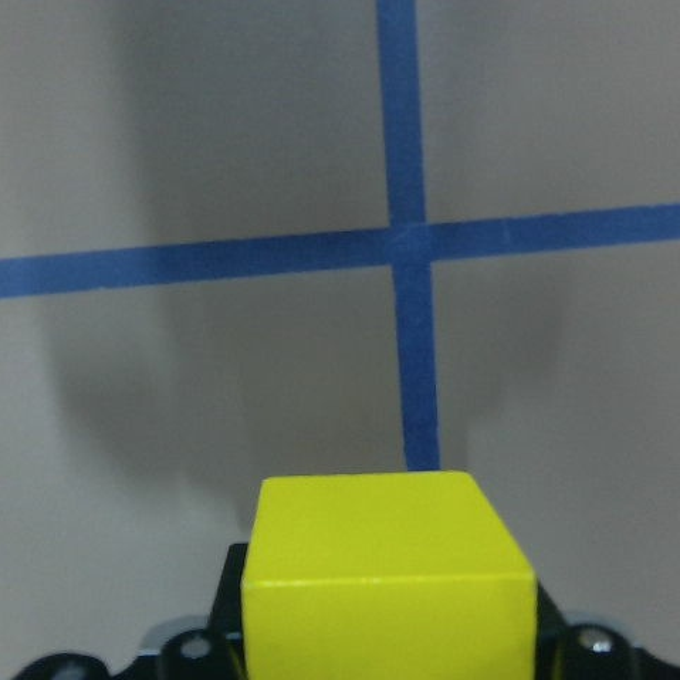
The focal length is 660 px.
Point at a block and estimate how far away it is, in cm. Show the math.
Position in the image: (391, 577)
Opposite edges: (243, 575), (534, 575)
Apparent span = 534 − 243 = 291 px
Actual span ≈ 5.1 cm
Depth = focal length × actual span / apparent span = 660 × 5.1 / 291 = 11.6 cm
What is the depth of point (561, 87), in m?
0.170
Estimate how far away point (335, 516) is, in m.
0.135
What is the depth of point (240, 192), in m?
0.170
